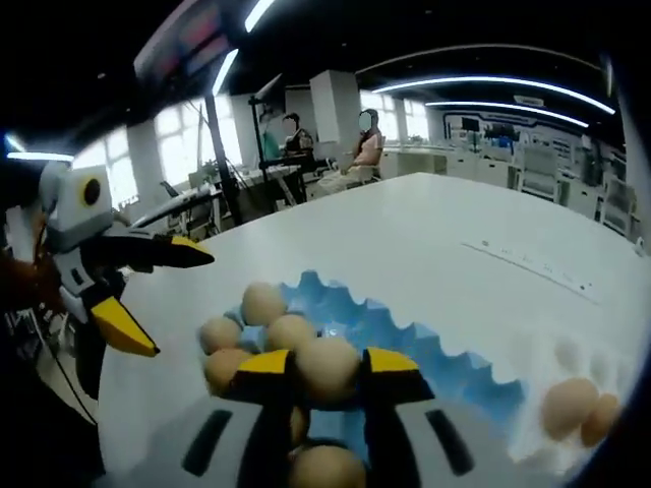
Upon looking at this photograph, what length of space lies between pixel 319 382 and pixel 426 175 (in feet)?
3.183

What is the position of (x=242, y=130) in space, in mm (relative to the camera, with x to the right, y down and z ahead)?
(-1739, -2459, 3596)

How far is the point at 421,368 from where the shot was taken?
123mm

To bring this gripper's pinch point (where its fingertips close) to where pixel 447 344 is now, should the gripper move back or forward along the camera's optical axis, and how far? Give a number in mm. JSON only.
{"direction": "forward", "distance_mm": 25}

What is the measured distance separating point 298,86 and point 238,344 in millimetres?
5232

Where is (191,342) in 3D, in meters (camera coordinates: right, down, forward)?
(-0.152, 0.101, 0.187)

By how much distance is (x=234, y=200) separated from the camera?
26.43 inches

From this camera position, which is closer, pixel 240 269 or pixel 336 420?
pixel 336 420

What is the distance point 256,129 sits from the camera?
1.450 metres

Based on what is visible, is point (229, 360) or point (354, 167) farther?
point (354, 167)

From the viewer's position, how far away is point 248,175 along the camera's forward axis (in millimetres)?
2009

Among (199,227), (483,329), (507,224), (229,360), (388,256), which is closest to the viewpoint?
(229,360)

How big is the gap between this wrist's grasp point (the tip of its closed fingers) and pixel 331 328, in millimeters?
22

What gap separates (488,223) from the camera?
0.348m

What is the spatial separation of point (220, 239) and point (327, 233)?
0.260 m

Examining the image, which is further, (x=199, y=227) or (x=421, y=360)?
(x=199, y=227)

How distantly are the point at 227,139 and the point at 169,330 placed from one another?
14.428 ft

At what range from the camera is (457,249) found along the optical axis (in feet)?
0.930

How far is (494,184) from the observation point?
1660 mm

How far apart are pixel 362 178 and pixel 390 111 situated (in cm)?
451.3

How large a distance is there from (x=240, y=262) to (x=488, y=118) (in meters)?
7.107

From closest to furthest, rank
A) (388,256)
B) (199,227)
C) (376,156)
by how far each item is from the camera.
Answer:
1. (388,256)
2. (199,227)
3. (376,156)

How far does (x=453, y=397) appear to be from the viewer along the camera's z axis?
3.72 inches

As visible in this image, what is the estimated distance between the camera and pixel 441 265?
0.255 metres

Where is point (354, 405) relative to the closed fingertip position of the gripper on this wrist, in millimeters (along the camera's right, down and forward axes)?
(4, 32, -30)

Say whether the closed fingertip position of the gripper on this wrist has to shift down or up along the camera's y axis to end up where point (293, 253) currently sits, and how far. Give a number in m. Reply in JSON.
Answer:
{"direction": "up", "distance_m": 0.052}

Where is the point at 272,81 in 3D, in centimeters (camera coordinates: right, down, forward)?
(-43.2, -130.8, 122.1)
